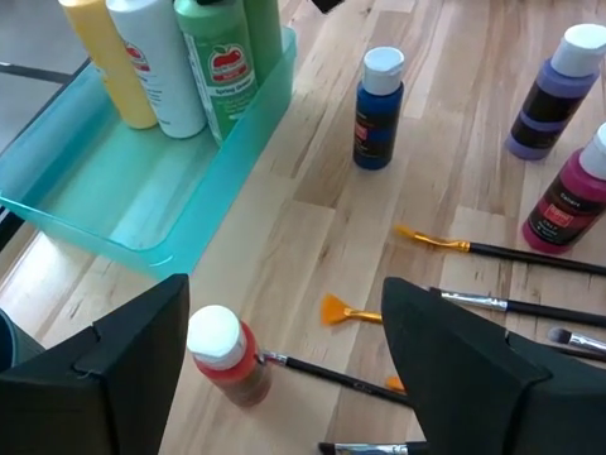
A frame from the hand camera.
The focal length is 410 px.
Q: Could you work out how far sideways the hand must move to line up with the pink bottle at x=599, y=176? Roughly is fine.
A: 19 centimetres right
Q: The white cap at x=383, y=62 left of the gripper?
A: no
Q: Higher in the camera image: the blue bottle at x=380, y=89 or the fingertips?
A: the blue bottle at x=380, y=89
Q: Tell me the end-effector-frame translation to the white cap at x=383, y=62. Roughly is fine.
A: 8 centimetres right / 7 centimetres up / 20 centimetres forward
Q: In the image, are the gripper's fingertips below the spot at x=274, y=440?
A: no
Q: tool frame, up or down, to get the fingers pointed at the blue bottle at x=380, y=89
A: up
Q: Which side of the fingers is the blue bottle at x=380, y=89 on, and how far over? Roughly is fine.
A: 8 centimetres right
